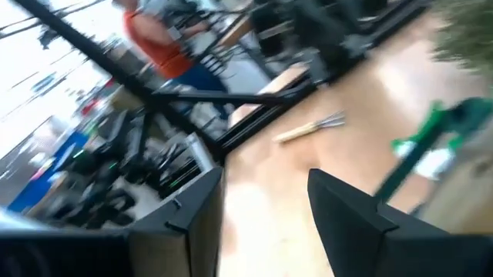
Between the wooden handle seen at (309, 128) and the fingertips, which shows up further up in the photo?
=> the wooden handle seen at (309, 128)
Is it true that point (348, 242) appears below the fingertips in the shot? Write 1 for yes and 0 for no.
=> 1
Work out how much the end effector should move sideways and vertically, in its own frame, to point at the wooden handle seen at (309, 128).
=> right 10.9 cm, down 9.3 cm
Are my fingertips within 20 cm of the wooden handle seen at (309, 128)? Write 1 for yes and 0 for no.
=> 0
